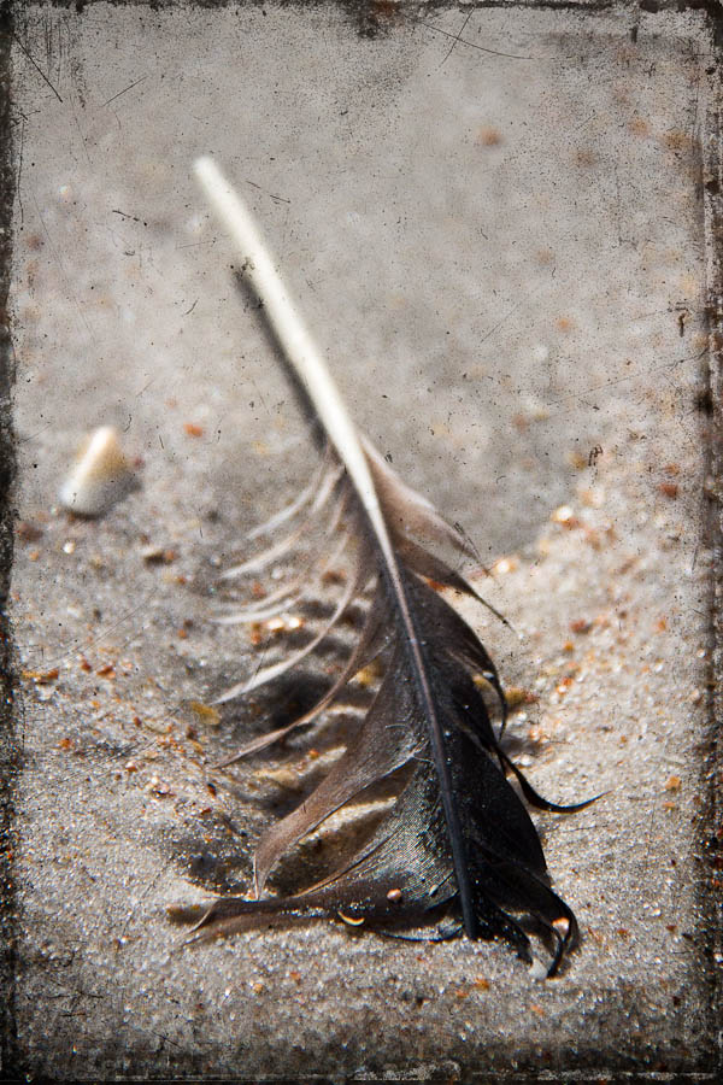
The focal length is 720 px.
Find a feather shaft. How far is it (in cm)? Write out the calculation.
Position in the image: (352, 464)
Endpoints: (213, 163), (472, 934)
Span in the image = sqrt((472 - 213)^2 + (934 - 163)^2) = 813 px
Real span ≈ 6.9 cm
Depth = focal length * real span / span in the image = 720 * 6.9 / 813 = 6.1 cm
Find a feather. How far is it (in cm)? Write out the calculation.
Position in the image: (411, 701)
Endpoints: (206, 158), (453, 930)
Span in the image = sqrt((453 - 206)^2 + (930 - 158)^2) = 811 px
Real span ≈ 6.2 cm
Depth = focal length * real span / span in the image = 720 * 6.2 / 811 = 5.5 cm
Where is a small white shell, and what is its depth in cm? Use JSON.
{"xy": [98, 475], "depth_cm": 6.1}
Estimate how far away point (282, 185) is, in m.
0.06
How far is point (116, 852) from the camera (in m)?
0.06
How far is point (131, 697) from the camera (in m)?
0.06
